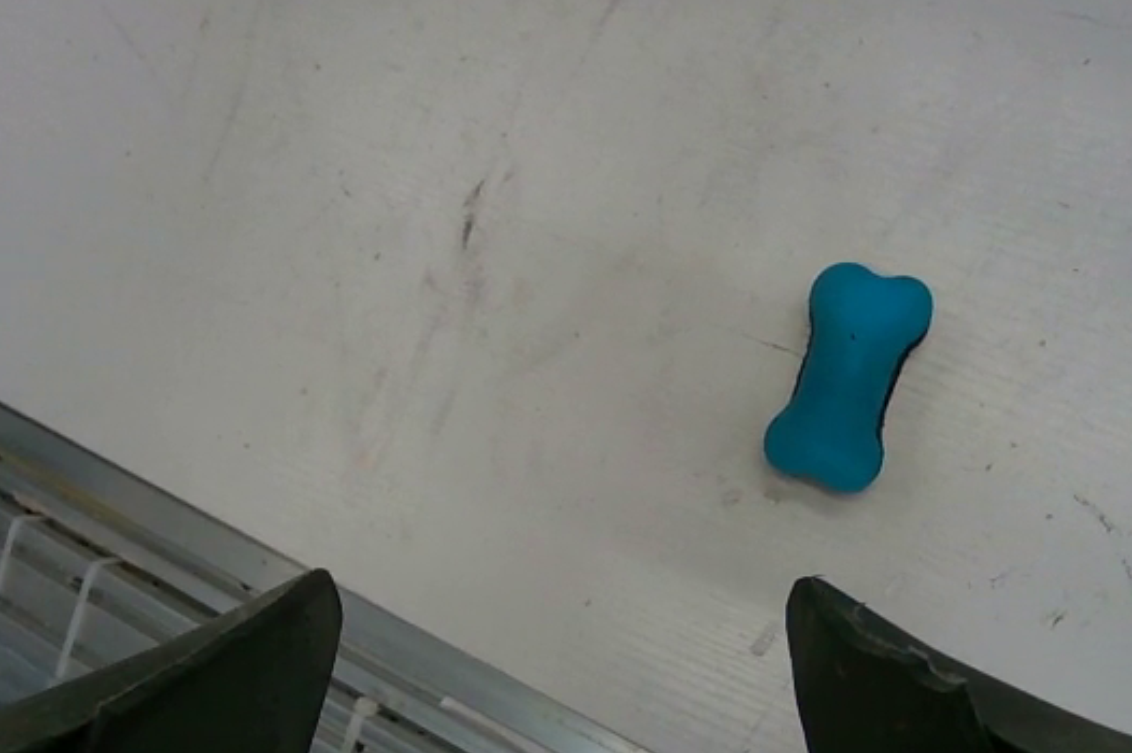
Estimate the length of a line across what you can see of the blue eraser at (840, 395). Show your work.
Actual size ≈ 6.9 cm
Edge pixels: (812, 480), (880, 276)
Size in the image = √((880 − 812)² + (480 − 276)²) = 215 px
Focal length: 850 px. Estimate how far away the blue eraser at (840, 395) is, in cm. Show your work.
Distance from the camera = focal length × actual size ÷ size in the image = 850 × 6.9 ÷ 215 = 27.3 cm
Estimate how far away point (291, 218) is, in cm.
36.6
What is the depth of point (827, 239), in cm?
29.7
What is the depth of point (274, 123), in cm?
36.8
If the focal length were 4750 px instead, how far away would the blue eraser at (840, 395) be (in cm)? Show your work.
Distance from the camera = focal length × actual size ÷ size in the image = 4750 × 6.9 ÷ 215 = 152.4 cm
